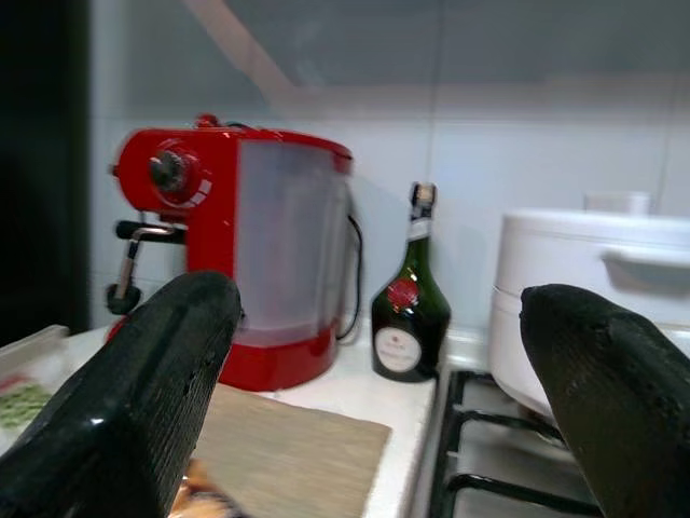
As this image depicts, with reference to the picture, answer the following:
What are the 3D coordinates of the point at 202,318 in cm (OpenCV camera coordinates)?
(-2.5, 1.2, 7.6)

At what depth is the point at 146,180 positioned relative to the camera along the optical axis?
0.467 m

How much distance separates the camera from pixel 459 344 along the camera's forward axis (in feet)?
1.793

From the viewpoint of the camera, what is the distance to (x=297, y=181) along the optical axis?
442 mm

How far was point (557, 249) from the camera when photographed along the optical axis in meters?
0.329

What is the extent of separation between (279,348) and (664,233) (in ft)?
1.111

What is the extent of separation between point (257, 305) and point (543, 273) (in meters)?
0.265

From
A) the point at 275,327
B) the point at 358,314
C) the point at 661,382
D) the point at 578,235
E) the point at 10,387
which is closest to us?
the point at 661,382

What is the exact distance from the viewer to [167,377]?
63 mm

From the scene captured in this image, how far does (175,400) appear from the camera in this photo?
6.6 centimetres

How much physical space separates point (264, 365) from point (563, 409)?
0.390m

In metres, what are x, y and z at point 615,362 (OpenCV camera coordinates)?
(0.043, 0.018, 0.069)

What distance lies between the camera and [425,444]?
0.385m

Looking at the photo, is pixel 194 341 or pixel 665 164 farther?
pixel 665 164

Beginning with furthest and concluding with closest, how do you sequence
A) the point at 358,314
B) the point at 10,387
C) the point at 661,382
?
the point at 358,314 → the point at 10,387 → the point at 661,382

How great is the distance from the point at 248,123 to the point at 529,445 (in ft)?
1.808

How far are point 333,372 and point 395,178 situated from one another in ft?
0.860

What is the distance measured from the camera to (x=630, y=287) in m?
0.293

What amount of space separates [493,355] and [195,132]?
35.9 centimetres

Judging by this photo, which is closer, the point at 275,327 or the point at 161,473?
the point at 161,473

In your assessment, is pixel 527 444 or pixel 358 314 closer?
pixel 527 444

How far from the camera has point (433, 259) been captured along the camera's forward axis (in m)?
0.574

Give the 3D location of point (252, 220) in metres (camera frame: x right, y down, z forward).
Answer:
(-0.092, -0.031, 0.437)
